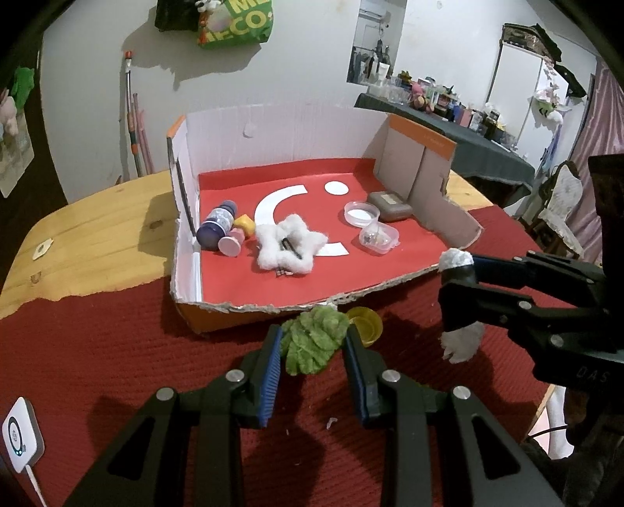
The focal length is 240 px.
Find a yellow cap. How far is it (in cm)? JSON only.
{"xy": [364, 319], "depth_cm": 17.5}
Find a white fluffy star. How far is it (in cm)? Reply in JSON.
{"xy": [289, 244], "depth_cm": 21.3}
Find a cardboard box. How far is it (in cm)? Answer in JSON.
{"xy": [250, 307], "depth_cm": 13.1}
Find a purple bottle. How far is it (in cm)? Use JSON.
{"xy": [217, 230], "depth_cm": 19.6}
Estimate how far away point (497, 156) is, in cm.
83.8
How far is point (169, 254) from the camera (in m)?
0.212
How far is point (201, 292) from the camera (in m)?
0.176
